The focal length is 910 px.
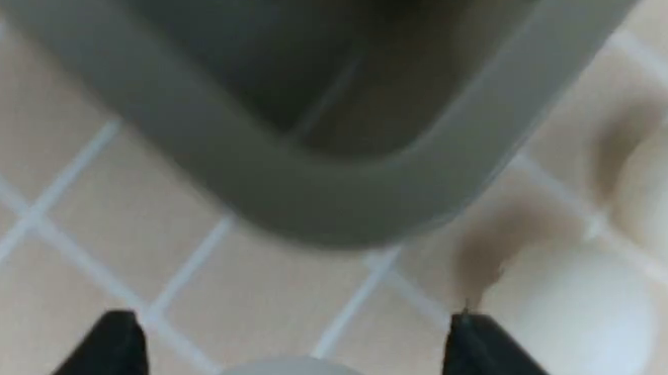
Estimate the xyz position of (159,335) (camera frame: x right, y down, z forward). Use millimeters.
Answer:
(-21, 18, 108)

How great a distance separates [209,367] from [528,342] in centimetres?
8.0

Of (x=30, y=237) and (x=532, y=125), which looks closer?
(x=532, y=125)

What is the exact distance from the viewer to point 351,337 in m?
0.242

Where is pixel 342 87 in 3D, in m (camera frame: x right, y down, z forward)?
(0.002, -0.028, 0.252)

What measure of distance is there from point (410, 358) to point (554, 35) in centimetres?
10.8

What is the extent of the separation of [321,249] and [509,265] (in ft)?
0.286

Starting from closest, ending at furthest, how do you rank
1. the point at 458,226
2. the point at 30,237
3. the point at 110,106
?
the point at 110,106
the point at 30,237
the point at 458,226

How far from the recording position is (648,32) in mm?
274

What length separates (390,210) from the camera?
15.6 cm

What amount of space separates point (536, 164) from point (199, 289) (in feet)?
0.329

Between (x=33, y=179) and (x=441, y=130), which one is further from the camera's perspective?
(x=33, y=179)

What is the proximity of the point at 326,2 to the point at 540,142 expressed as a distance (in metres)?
0.072

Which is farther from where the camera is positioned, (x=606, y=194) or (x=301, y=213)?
(x=606, y=194)

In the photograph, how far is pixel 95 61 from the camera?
0.499ft

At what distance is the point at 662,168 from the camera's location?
23.4 cm

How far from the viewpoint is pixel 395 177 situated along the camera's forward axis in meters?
0.157

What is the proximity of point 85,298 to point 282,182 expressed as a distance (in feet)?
0.326

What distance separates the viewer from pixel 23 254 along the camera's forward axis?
0.231 metres

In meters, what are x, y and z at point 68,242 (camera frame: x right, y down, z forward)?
(-0.069, 0.014, 0.233)

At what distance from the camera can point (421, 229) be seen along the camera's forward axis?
0.157 meters

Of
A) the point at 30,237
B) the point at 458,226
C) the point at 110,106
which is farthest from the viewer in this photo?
the point at 458,226

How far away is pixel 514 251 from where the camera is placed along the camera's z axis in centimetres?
25.4
